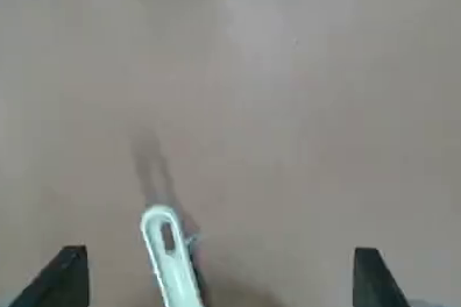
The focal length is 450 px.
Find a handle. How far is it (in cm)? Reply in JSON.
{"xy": [167, 249], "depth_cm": 45.4}
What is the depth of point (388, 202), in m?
0.451
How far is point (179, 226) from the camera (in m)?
0.425
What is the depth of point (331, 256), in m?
0.450
